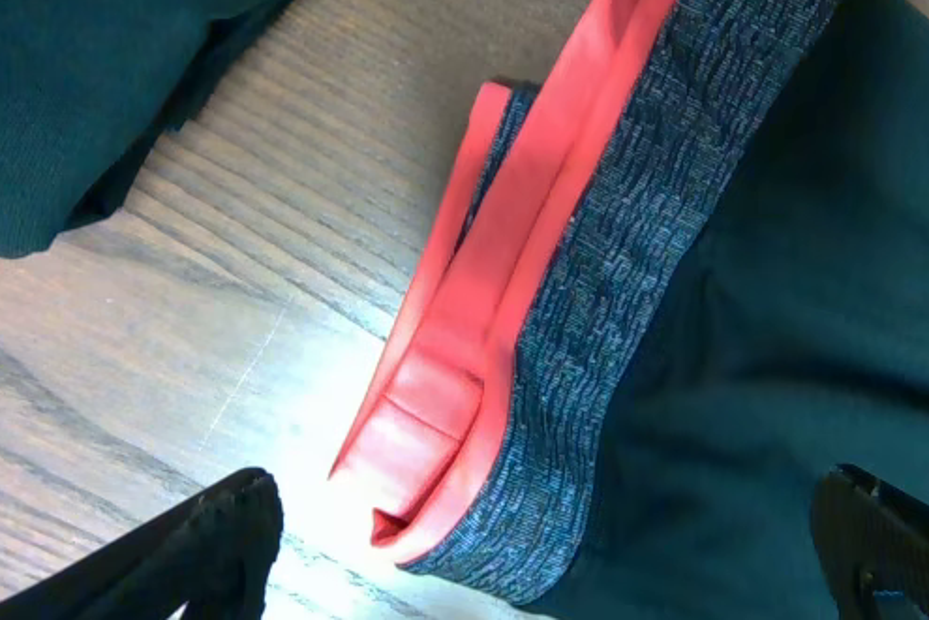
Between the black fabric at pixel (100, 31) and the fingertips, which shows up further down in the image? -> the fingertips
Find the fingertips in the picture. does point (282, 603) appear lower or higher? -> lower
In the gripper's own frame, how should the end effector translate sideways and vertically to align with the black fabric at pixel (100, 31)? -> left: 108 mm, then up: 63 mm
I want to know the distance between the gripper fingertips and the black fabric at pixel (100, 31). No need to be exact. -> 152 mm
